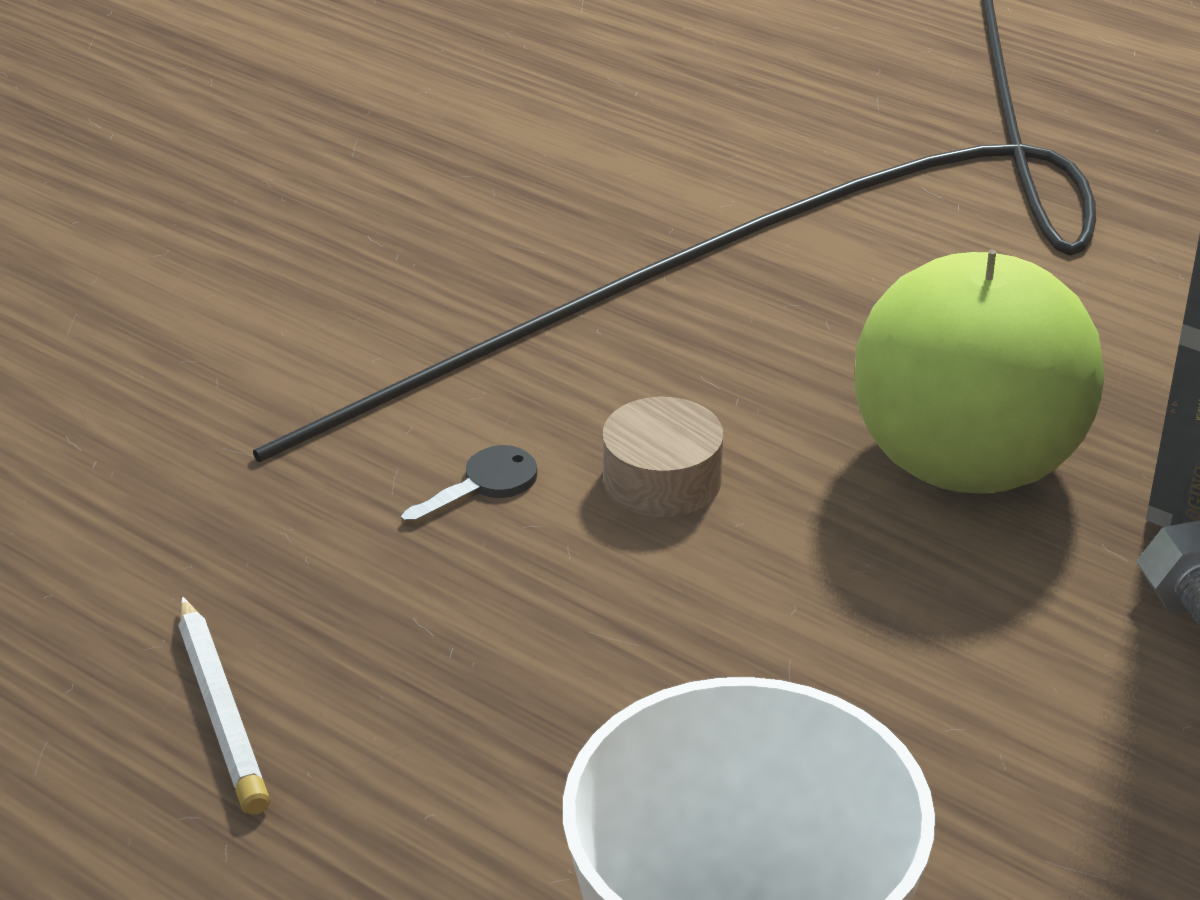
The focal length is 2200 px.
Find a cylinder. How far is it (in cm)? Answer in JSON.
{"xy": [662, 456], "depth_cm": 73.2}
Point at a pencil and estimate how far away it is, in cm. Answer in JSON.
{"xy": [223, 712], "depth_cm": 65.7}
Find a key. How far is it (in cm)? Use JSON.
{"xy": [483, 478], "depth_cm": 75.0}
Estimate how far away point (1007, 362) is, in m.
0.696
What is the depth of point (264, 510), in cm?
74.3
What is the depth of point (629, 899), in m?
0.572
